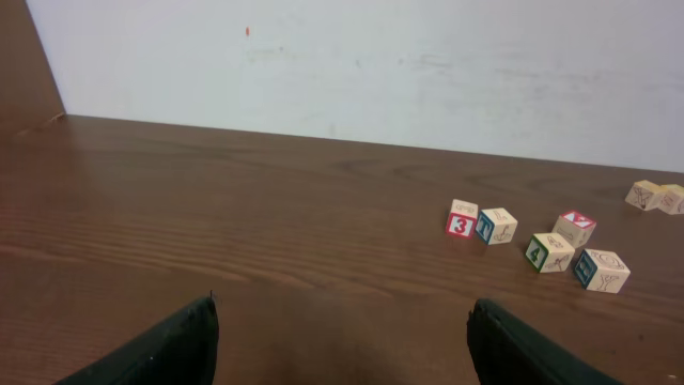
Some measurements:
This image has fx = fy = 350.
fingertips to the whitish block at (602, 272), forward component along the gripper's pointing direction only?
0.191 m

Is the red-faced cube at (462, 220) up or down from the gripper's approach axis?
down

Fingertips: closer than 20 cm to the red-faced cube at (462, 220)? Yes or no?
no

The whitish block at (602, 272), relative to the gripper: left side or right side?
right

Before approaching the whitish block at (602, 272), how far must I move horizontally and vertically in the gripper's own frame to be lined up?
right 0.246 m, down 0.139 m

